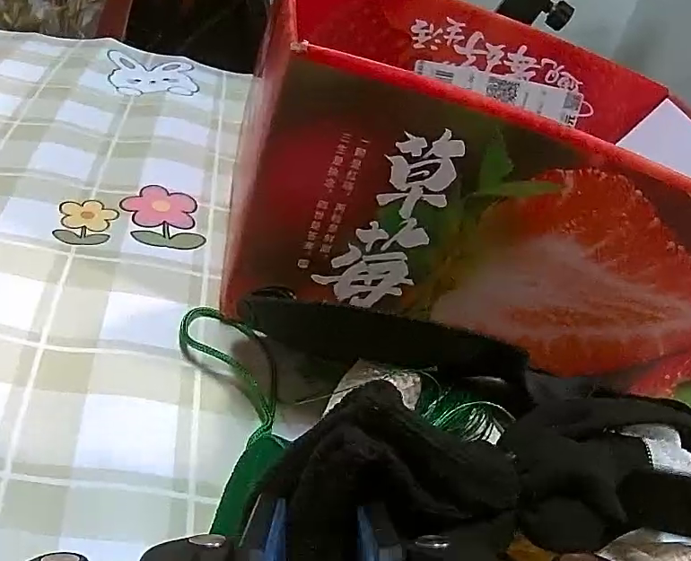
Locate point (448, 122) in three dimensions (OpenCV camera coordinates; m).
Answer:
(0.038, -0.059, 0.245)

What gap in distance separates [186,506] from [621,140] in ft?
1.421

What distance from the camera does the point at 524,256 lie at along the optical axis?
0.282 meters

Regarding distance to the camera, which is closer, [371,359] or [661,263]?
[371,359]

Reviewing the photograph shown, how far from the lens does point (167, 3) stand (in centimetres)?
109.2

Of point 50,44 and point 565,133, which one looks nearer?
point 565,133

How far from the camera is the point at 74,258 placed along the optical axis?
30.0 centimetres

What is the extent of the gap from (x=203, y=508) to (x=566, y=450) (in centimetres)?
12.2

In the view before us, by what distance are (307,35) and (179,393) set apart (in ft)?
0.922

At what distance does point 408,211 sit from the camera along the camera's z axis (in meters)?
0.267

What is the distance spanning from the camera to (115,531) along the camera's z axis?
0.654ft

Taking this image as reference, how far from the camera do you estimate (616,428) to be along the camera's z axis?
0.673 feet

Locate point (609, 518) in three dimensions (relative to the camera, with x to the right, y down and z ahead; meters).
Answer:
(0.077, 0.066, 0.173)

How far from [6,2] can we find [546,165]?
2.346 ft

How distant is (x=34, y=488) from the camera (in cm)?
20.1

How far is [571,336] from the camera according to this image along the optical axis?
1.024ft

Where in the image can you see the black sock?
(401,464)

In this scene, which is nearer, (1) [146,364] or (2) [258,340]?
(1) [146,364]
